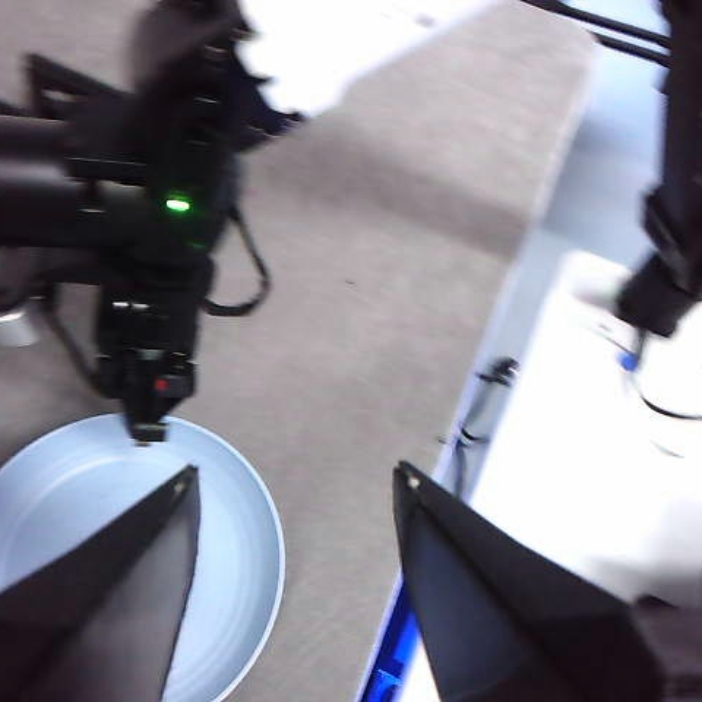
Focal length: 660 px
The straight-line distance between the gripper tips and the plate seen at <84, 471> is thirty-seven centimetres.
